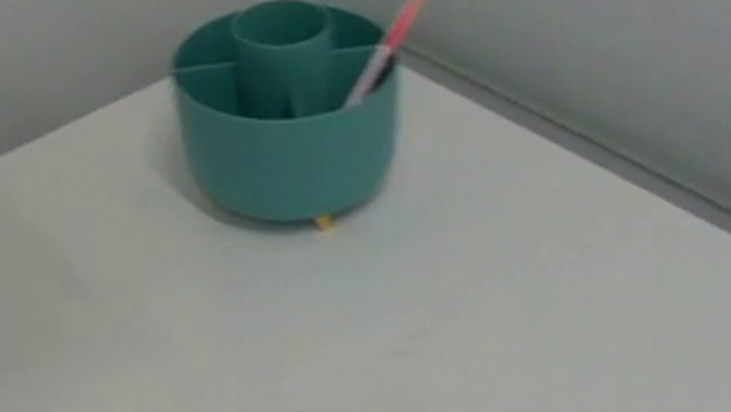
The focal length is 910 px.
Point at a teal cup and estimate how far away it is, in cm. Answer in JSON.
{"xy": [285, 35], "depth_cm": 58.9}
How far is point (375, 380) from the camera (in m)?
0.52
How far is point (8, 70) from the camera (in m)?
0.74
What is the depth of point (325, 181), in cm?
57.4
